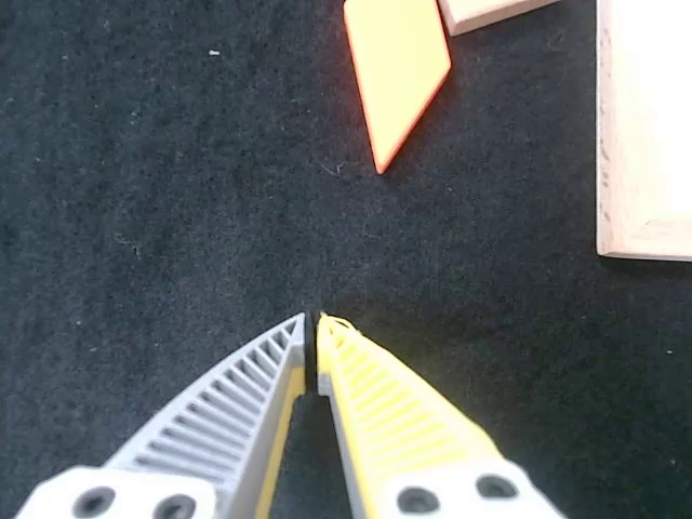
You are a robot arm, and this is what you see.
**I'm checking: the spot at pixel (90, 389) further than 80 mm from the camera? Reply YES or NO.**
YES

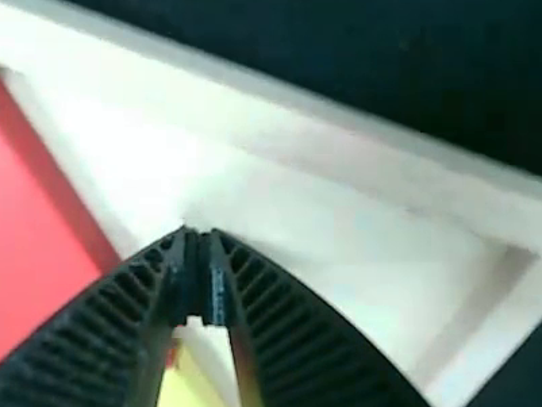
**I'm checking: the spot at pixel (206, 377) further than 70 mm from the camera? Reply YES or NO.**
YES

